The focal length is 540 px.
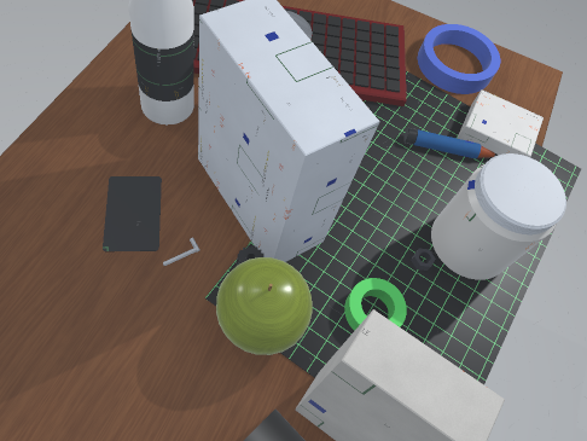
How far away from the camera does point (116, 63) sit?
0.628 m

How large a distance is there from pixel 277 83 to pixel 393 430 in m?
0.248

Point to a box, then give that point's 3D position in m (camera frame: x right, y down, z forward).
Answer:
(400,402), at (0.061, 0.104, 0.320)

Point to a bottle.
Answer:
(162, 23)

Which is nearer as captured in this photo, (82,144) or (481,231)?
(481,231)

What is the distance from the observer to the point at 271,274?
45.0 centimetres

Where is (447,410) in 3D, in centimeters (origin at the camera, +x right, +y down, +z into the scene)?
(8.8, 10.9, 32.1)

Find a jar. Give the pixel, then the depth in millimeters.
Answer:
(498, 216), 472 millimeters

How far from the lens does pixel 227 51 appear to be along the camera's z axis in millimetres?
396

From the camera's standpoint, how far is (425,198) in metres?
0.603

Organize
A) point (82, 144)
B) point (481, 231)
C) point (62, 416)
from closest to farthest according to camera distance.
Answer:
point (62, 416)
point (481, 231)
point (82, 144)

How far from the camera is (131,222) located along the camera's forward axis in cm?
53.4

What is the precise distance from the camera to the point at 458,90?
68.3 cm

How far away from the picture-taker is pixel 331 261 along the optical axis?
21.61 inches

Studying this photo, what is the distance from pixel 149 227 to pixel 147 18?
0.651 feet

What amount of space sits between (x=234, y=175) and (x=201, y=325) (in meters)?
0.142

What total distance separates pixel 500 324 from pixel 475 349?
0.040 m

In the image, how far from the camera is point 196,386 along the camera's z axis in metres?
0.473

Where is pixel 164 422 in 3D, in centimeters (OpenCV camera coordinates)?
(-10.8, 16.9, 45.6)

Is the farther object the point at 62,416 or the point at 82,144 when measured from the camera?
the point at 82,144
